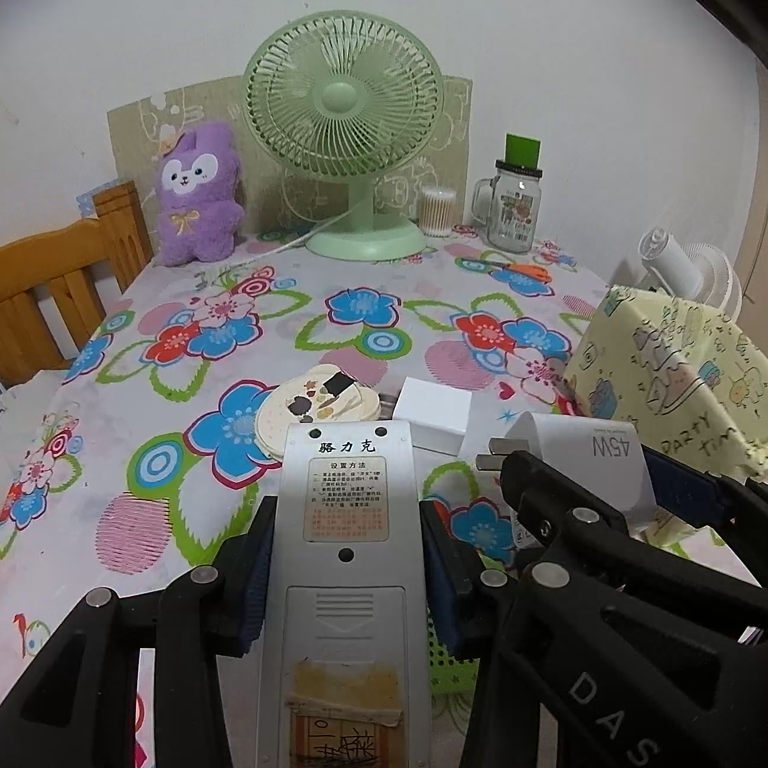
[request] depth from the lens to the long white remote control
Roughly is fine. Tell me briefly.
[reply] Approximately 75 millimeters.
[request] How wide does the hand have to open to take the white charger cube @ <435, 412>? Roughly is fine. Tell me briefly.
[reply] 44 millimeters wide.
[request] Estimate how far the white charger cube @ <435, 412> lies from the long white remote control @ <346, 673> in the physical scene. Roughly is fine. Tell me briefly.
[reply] approx 163 millimeters
